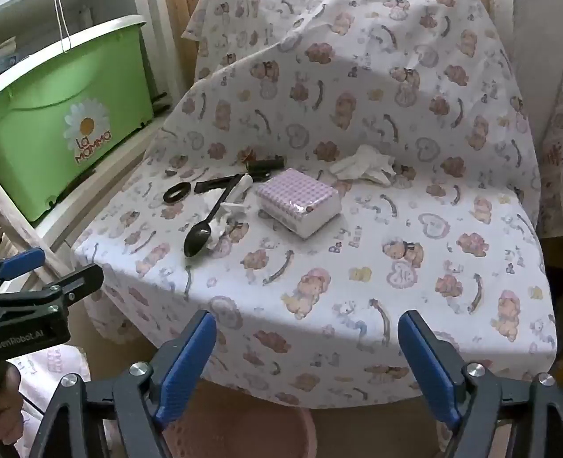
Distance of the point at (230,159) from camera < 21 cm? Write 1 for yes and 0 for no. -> 0
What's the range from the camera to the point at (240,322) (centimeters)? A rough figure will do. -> Approximately 21 cm
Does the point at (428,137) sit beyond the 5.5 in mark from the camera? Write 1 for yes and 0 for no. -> 1
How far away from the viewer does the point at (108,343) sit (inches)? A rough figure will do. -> Approximately 18 in
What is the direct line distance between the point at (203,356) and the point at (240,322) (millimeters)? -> Approximately 119 mm
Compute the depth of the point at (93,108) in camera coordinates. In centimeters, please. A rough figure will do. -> Approximately 40 cm
